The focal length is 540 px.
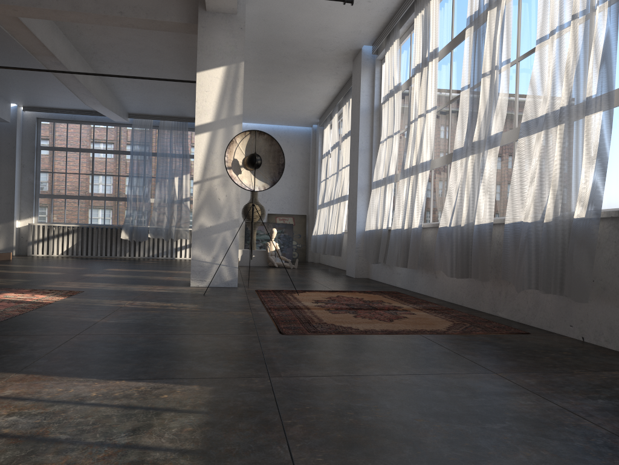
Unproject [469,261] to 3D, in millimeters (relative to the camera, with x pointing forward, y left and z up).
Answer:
(4974, -1274, -158)

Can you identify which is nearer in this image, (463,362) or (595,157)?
(463,362)

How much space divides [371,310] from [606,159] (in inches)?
90.9

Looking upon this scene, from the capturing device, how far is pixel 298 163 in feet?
52.3

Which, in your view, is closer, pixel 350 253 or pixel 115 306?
pixel 115 306

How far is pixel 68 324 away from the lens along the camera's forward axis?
3673mm

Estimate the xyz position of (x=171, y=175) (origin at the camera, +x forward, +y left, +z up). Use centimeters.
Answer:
(1508, 453, 192)

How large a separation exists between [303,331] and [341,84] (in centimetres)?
875

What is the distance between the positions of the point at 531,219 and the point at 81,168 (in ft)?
45.5

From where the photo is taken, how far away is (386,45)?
27.9 ft

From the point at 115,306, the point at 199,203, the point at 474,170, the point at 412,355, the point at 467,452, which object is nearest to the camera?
the point at 467,452

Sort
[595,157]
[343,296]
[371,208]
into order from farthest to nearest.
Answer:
[371,208], [343,296], [595,157]

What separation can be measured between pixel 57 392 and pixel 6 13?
6.51 meters

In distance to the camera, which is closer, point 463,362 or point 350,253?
point 463,362

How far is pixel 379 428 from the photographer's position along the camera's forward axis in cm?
180

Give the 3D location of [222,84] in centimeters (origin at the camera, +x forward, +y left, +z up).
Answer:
(679, 139, 202)

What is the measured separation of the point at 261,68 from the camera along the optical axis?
1049 centimetres

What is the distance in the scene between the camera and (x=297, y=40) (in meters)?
9.00

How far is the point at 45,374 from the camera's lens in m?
2.35

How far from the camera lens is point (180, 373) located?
2.43 metres

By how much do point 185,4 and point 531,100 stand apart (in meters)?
4.76

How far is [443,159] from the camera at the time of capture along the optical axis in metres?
6.39

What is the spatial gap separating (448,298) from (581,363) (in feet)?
9.68
